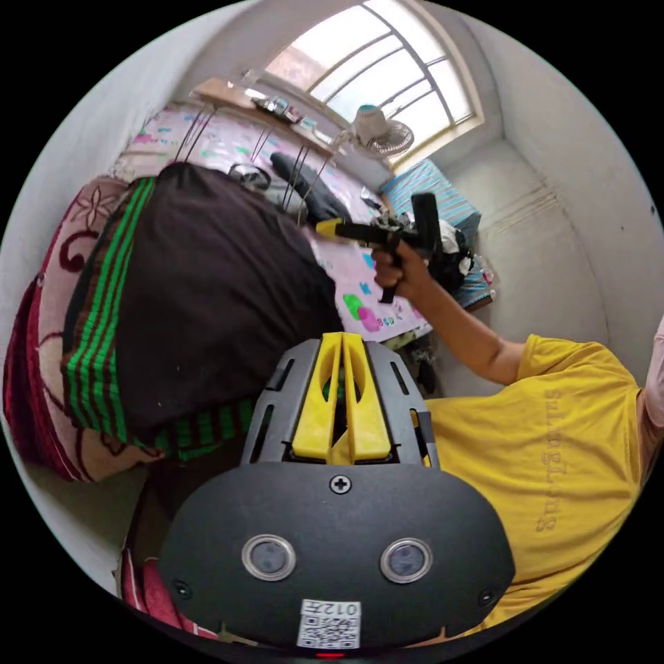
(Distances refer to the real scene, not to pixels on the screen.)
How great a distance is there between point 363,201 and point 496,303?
2379mm

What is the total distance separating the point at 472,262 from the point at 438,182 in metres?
1.406

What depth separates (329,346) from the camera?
0.110m

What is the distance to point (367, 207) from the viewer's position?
1999mm

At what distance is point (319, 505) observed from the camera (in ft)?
0.134

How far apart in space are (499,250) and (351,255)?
277.1 centimetres

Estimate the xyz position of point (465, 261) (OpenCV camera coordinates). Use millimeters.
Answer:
(1625, -950, 1973)

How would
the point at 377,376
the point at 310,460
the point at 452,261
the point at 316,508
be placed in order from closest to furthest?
1. the point at 316,508
2. the point at 310,460
3. the point at 377,376
4. the point at 452,261

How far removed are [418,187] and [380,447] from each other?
353.3 centimetres

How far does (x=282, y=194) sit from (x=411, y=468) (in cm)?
103.1

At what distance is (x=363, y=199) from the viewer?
1988mm

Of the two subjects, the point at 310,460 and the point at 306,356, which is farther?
the point at 306,356

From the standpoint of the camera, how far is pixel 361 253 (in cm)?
127.4

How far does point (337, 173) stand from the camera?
1876 mm

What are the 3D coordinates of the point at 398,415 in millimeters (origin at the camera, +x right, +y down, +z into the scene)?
(26, 31, 72)

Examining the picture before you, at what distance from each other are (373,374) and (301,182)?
3.984 ft

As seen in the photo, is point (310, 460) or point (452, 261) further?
point (452, 261)

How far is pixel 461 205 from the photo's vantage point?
77.06 inches

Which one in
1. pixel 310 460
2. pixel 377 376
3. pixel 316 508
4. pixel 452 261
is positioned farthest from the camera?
pixel 452 261

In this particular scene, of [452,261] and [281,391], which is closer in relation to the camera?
[281,391]

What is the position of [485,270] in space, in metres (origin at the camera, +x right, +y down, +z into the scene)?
(2.069, -0.917, 2.083)

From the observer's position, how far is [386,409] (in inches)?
2.94

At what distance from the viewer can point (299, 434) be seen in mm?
66
